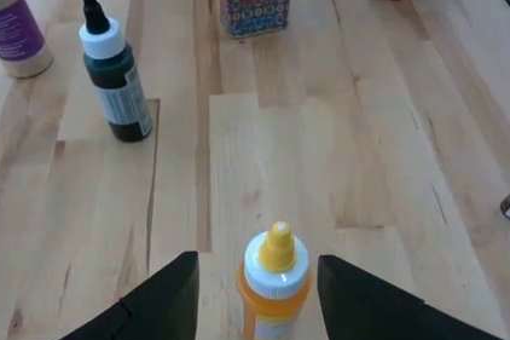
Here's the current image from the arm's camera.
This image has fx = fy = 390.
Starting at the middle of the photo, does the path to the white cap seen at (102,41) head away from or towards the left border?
towards

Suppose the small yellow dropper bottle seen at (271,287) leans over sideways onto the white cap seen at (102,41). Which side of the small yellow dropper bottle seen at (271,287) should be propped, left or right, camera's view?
left

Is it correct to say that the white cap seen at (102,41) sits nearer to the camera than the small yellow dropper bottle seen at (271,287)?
no

